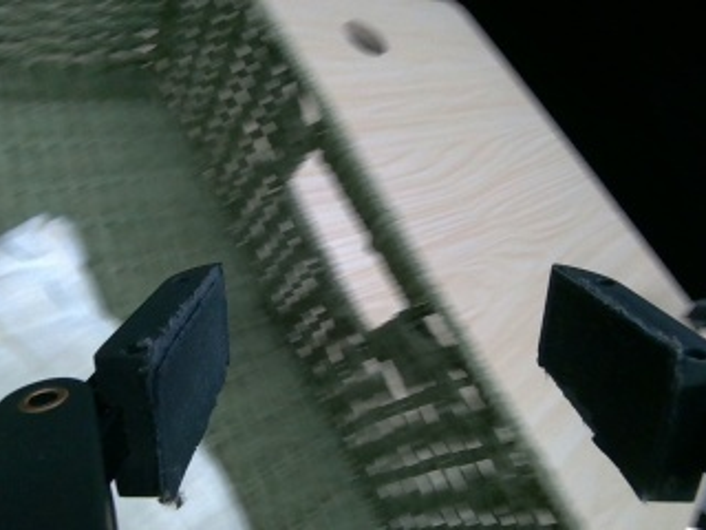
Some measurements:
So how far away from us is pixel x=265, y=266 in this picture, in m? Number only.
0.258
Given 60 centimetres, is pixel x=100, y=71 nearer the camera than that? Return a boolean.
true
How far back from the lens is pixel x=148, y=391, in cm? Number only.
6.5
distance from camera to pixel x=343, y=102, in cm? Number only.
41.8
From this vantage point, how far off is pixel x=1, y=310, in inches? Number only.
6.9
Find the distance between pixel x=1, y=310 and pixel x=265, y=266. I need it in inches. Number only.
4.7
